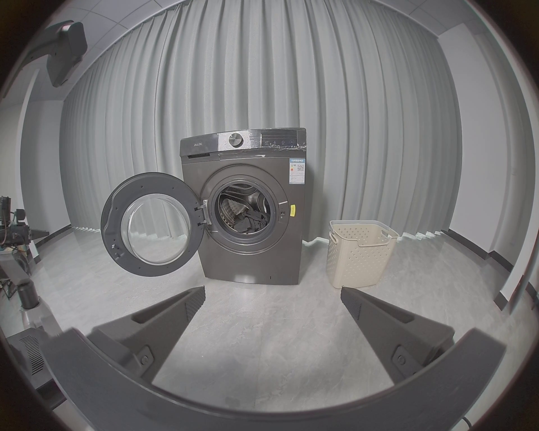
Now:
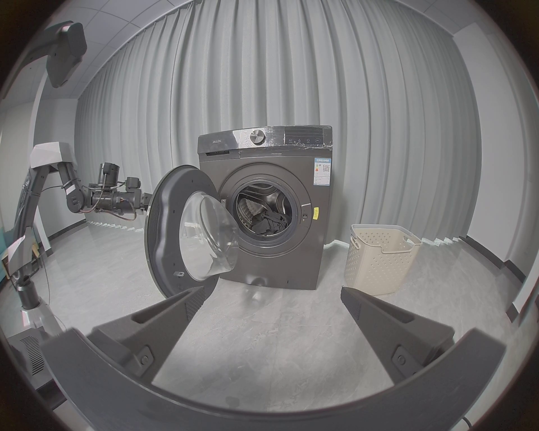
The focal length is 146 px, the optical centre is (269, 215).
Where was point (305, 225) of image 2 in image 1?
[283, 222]
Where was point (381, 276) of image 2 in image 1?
[360, 269]
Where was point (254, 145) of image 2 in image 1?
[233, 147]
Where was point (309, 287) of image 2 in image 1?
[291, 282]
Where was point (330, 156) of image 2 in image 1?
[304, 157]
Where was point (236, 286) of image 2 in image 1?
[221, 284]
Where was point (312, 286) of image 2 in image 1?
[294, 281]
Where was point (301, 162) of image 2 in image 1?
[277, 162]
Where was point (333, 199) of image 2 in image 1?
[313, 197]
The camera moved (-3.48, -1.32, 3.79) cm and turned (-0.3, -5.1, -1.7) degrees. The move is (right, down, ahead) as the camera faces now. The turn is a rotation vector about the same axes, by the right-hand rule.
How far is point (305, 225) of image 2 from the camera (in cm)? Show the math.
Match in image 1: (283, 222)
Lens distortion: small
Corrected for the turn = (283, 222) rotated by (0.3, 5.1, 1.7) degrees = (296, 222)
Shift in x = 296 - 305 = -9 px, too small to triangulate
Estimated depth ~ 64.6 cm
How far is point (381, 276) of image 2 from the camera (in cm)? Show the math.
Match in image 1: (360, 269)
Lens distortion: too large to triangulate
Estimated depth ~ 62.5 cm
